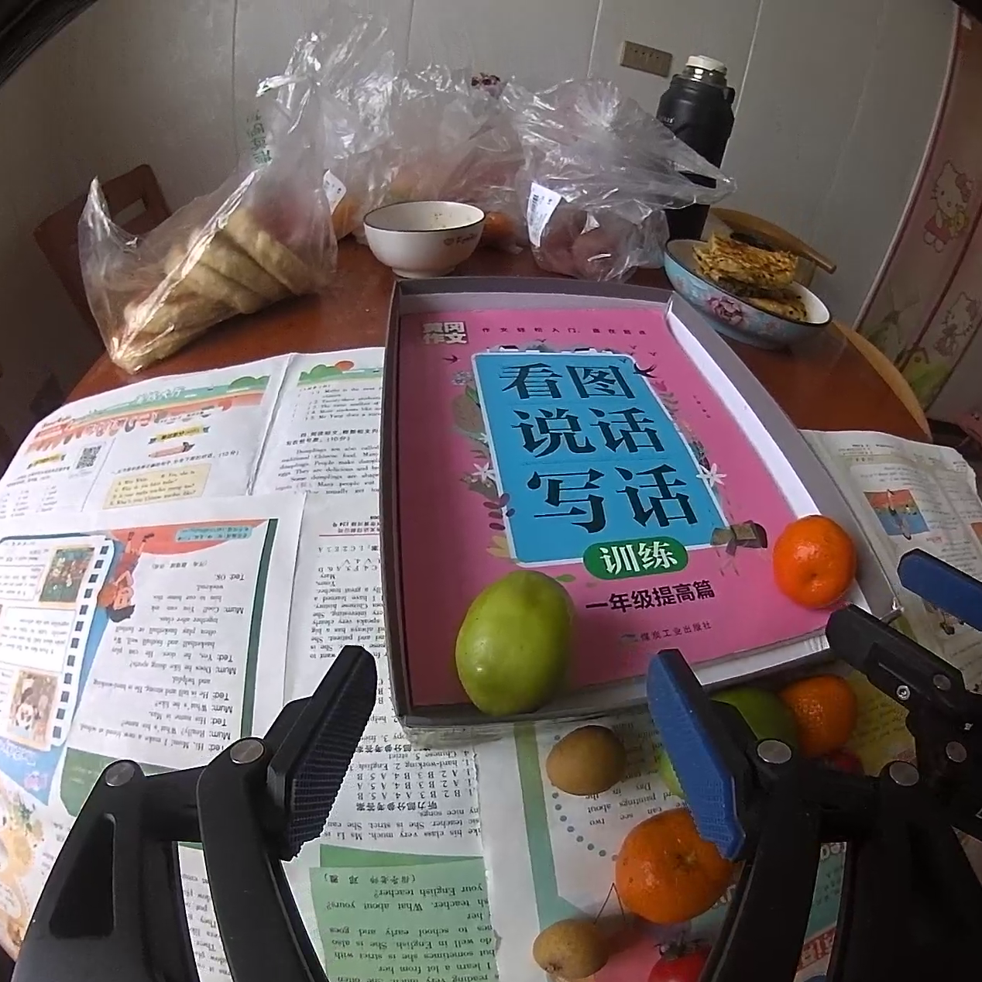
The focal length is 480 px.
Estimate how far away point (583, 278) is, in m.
0.416
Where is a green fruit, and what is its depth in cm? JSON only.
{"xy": [515, 634], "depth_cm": 14.2}
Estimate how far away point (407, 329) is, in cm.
31.1
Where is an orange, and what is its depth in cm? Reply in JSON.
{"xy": [670, 875], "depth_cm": 11.1}
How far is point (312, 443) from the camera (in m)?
0.250
